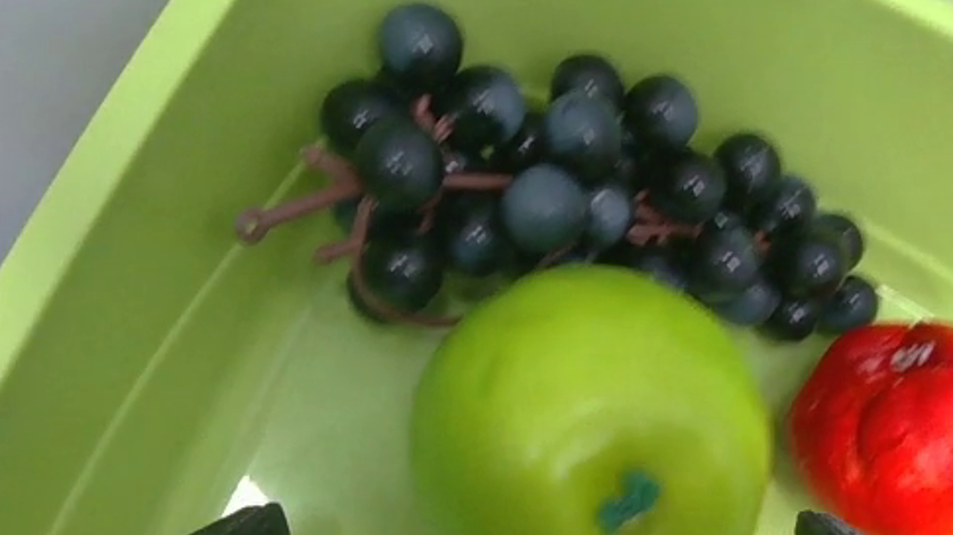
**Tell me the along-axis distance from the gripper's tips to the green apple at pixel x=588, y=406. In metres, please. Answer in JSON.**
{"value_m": 0.022}

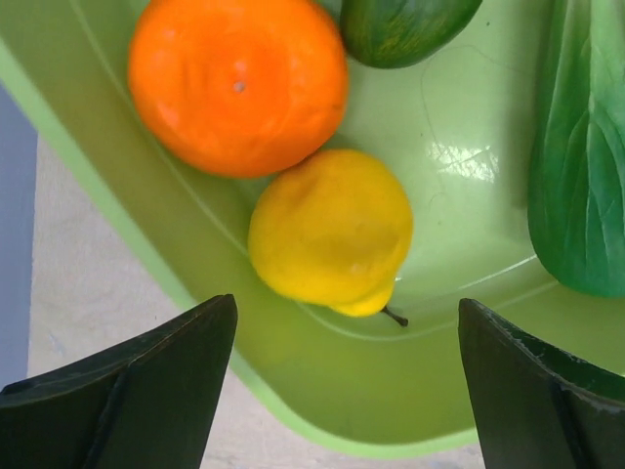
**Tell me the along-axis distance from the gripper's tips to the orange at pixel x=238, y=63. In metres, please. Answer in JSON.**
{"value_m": 0.066}

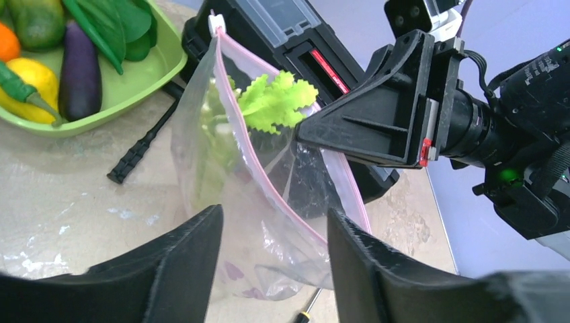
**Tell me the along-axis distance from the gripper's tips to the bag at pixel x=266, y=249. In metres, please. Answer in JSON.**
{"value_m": 0.019}

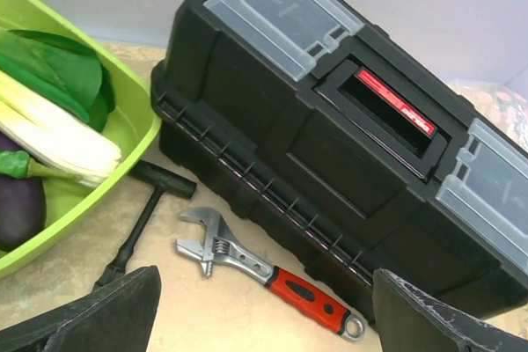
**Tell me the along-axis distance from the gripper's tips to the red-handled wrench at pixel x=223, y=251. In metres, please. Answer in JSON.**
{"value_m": 0.176}

